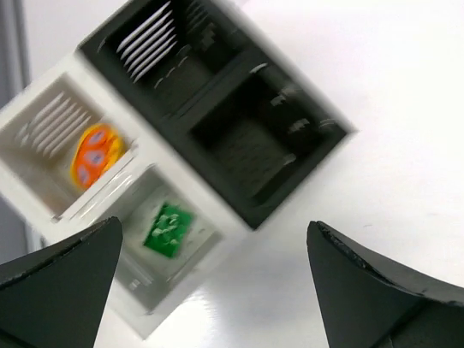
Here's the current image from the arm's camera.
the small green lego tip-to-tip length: 46 millimetres.
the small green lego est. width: 33 millimetres.
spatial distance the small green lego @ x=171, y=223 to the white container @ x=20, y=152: 142 millimetres.
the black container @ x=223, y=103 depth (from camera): 255 millimetres.
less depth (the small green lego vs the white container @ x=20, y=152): The white container.
